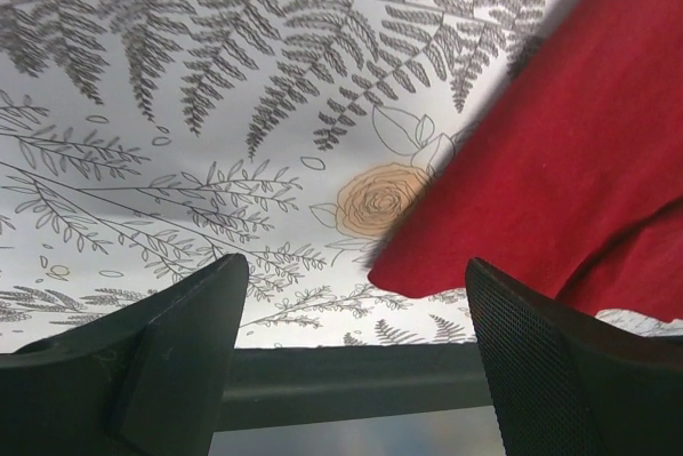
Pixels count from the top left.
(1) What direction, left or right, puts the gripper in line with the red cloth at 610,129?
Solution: Relative to the end effector, the red cloth at 610,129 falls on the right.
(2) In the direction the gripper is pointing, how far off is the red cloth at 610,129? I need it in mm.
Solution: The forward distance from the fingertips along the tool axis to the red cloth at 610,129 is 38mm.
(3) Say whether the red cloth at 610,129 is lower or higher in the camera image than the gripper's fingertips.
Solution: The red cloth at 610,129 is higher in the camera image.
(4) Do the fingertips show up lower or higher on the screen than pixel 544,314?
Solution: The fingertips are higher in the shot.
